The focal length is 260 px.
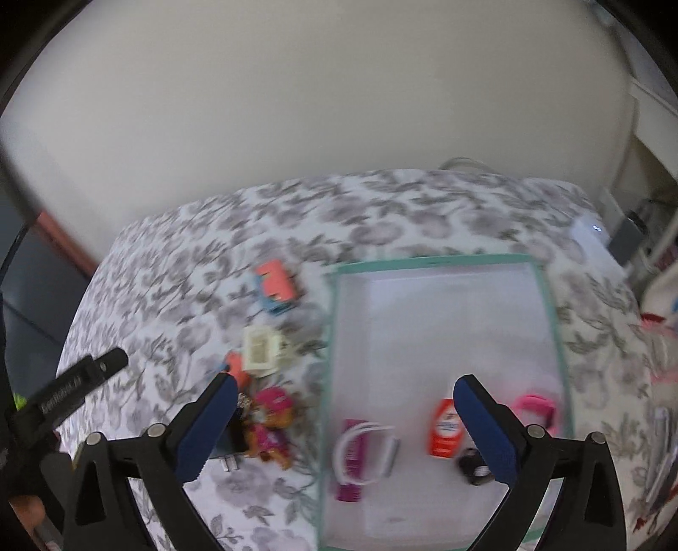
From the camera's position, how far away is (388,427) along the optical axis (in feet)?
0.628

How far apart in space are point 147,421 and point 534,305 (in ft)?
1.707

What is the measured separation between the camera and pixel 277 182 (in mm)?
463

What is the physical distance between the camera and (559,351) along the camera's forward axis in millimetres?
185

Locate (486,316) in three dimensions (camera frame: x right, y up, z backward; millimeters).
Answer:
(149, -18, -244)

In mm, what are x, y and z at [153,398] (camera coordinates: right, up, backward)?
(-272, -142, -280)

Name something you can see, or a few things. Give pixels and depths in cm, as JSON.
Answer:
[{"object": "cream plastic block", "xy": [263, 350], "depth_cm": 26.1}, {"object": "coral-and-blue toy", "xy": [276, 286], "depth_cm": 30.5}, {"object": "purple bar", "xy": [354, 452], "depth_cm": 19.9}]

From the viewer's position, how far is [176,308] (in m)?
0.351

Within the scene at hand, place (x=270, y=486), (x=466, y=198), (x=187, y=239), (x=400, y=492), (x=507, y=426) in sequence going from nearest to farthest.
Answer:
(x=507, y=426) → (x=400, y=492) → (x=270, y=486) → (x=466, y=198) → (x=187, y=239)

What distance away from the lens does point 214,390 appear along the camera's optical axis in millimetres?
87

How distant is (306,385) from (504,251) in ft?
0.929

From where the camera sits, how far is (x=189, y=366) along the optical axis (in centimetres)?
29.6

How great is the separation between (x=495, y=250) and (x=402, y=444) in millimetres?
249

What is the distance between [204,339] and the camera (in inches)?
12.28

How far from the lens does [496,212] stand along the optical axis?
0.312 metres

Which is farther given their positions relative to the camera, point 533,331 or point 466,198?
point 466,198

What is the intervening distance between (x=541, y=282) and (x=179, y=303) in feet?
1.619

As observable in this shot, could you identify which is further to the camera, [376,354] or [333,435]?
[376,354]
